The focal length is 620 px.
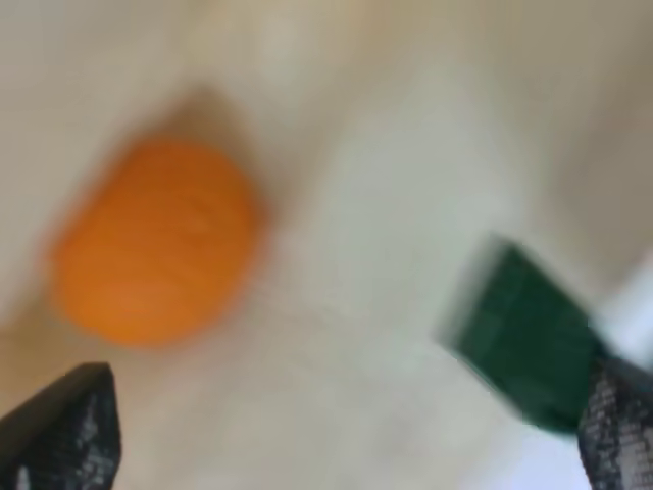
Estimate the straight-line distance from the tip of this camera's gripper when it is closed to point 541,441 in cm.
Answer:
14.6

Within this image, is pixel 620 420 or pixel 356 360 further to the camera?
pixel 356 360

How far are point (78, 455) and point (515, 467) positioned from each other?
18.0 centimetres

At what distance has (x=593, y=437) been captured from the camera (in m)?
0.125

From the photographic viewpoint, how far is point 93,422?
11.9 cm

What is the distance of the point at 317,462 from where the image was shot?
26.5 centimetres

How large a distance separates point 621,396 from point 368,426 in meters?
0.157

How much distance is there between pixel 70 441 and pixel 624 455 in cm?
9.9

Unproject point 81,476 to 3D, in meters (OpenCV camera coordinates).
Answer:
(-0.044, 0.041, 0.113)

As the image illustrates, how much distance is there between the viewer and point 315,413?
26.5 centimetres

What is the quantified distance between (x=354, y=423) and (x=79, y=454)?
0.532 ft

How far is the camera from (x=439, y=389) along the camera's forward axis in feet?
0.817

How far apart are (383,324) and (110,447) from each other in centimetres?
14.7

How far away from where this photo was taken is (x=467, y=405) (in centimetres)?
24.5

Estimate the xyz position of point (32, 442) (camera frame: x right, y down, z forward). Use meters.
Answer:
(-0.046, 0.030, 0.096)

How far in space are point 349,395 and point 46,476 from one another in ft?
0.558

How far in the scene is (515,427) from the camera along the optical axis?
0.239 meters

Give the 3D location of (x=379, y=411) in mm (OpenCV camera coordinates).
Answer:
(21, 68, 257)

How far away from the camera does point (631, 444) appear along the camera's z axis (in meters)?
0.111

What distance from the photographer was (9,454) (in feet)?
0.298

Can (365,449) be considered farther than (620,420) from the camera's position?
Yes

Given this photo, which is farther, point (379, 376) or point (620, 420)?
point (379, 376)

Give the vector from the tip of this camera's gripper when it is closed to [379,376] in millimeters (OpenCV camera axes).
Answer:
(18, 24, 136)
